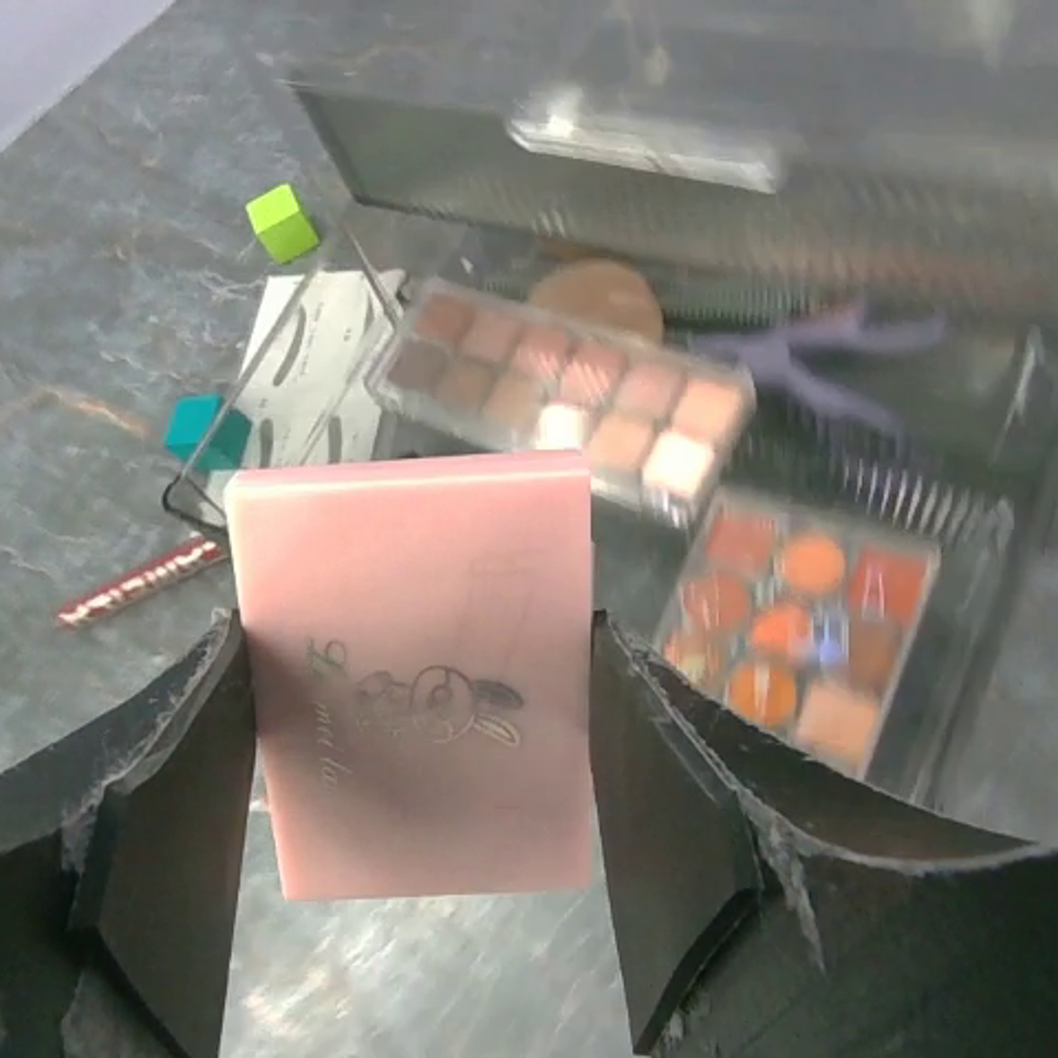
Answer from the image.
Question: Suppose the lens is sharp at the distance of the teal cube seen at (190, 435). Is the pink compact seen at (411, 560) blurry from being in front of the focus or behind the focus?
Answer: in front of the focus

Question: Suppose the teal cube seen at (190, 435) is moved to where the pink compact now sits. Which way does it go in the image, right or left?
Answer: right

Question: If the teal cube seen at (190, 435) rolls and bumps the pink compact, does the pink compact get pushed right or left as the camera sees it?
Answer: right

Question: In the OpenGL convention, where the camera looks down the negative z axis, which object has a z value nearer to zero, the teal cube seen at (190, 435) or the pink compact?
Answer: the pink compact

